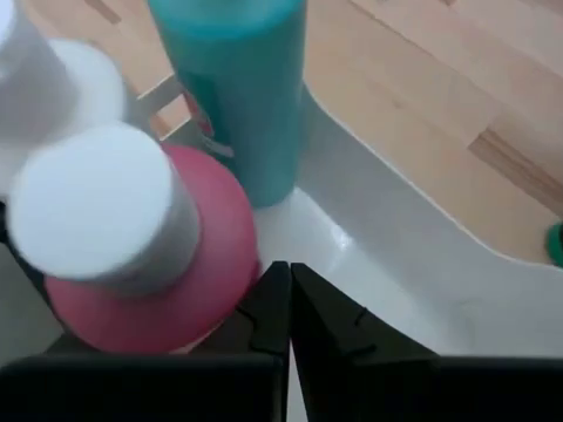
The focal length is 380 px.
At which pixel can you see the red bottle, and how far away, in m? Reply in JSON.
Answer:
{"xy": [160, 253], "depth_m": 0.054}

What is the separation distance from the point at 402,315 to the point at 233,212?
0.160 meters

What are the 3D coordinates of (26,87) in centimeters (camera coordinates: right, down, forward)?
(-5.3, -2.6, 7.6)

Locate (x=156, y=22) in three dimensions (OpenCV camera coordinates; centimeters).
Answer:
(-3.7, -5.5, 10.9)

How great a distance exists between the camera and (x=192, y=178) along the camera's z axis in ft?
0.263

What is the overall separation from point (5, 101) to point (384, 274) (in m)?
0.194

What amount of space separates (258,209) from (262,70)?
0.122m

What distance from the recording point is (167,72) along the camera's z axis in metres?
0.270

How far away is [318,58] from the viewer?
0.273 meters

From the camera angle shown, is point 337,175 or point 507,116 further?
point 507,116

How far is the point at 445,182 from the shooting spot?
240 millimetres

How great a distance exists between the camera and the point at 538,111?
25.7 centimetres

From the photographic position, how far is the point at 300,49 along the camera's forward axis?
0.418 ft

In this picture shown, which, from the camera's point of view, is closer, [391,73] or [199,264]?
[199,264]

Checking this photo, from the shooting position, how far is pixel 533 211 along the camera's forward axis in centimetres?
23.3

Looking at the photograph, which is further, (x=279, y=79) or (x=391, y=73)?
(x=391, y=73)

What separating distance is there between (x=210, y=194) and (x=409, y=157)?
0.633 feet

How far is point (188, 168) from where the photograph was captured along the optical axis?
81 mm
